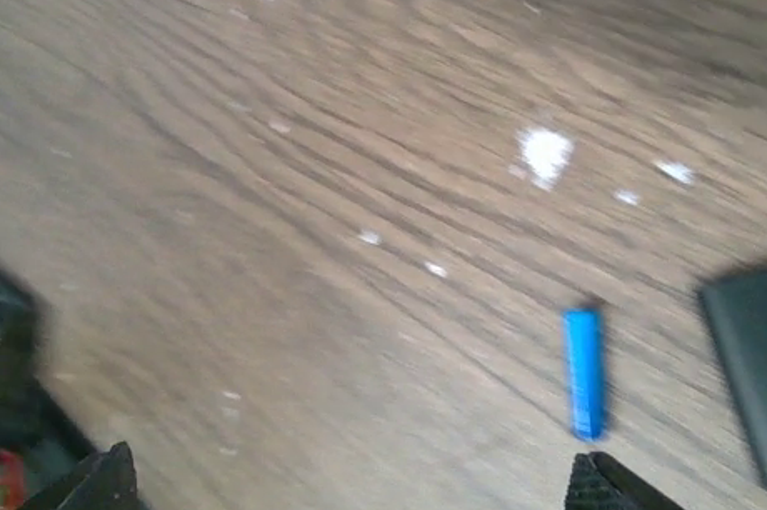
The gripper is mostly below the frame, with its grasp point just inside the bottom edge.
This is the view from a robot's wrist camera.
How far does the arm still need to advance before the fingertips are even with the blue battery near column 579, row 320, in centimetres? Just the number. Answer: 11.5
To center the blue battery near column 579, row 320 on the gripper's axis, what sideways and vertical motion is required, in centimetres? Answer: right 6.7 and down 3.8
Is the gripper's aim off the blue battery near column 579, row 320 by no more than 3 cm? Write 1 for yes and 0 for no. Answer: 0
